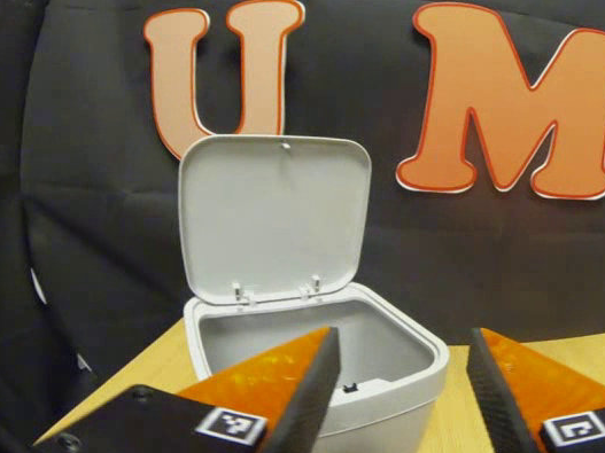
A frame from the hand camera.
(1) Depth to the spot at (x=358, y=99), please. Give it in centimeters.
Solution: 51.3 cm
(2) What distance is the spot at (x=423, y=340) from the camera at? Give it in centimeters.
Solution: 34.5 cm
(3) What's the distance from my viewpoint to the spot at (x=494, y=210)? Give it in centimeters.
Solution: 54.0 cm
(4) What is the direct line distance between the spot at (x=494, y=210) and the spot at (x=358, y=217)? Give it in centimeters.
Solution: 26.1 cm
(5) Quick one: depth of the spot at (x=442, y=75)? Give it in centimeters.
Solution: 45.9 cm
